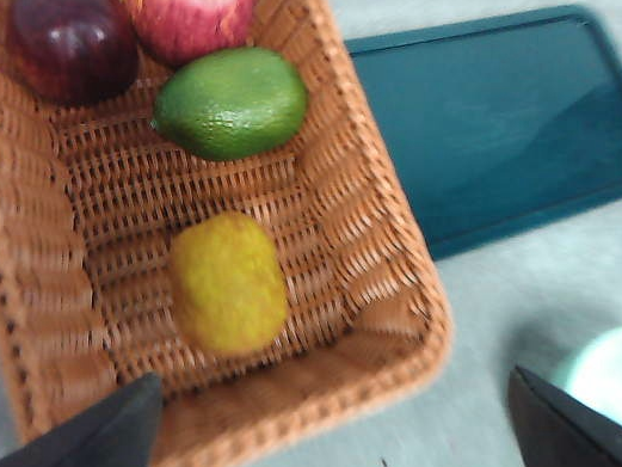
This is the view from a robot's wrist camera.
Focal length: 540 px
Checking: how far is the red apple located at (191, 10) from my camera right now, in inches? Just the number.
11.1
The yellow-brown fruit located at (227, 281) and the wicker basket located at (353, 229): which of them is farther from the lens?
wicker basket
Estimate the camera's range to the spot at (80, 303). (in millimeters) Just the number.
274
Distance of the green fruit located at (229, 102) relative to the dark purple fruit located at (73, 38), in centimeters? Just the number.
7.7
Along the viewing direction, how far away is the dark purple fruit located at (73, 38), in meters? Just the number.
0.270
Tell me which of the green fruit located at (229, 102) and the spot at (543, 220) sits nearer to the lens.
green fruit located at (229, 102)
